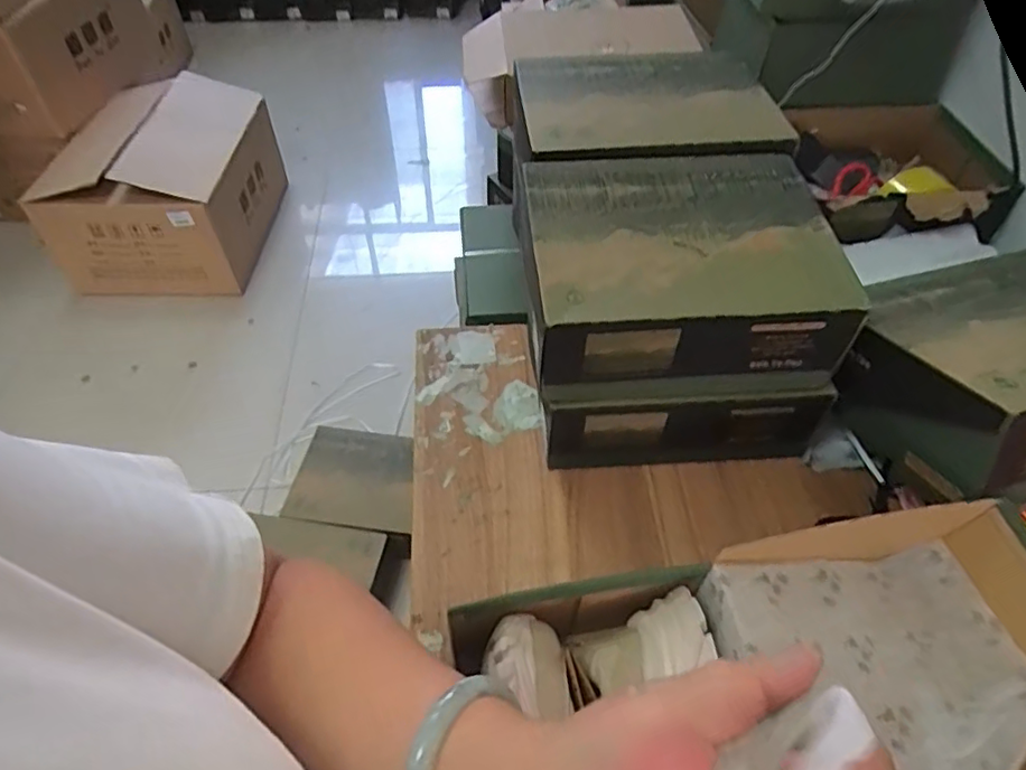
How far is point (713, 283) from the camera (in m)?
0.682
